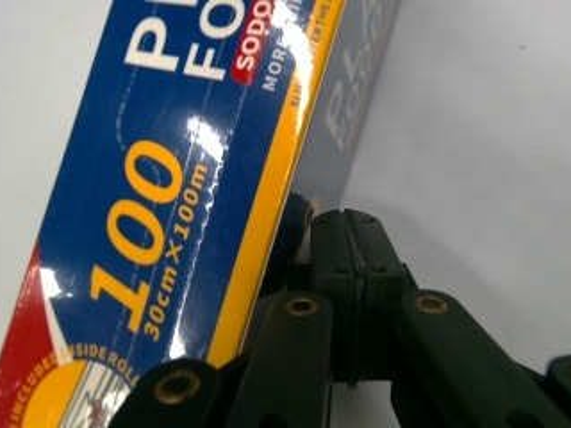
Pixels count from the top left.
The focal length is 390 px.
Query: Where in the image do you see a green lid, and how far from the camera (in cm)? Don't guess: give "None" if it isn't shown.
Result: None
Query: Where in the image do you see the box, and how far from the camera (in cm)? Don't guess: give "None" if it isn't shown.
Result: (188, 179), 9.4 centimetres
